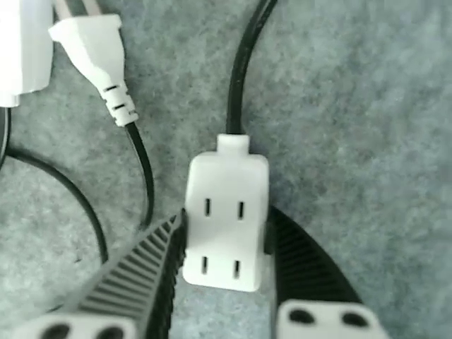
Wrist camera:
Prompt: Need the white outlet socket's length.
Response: 5.5 centimetres

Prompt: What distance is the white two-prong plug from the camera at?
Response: 10.7 centimetres

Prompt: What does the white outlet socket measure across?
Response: 2.9 centimetres

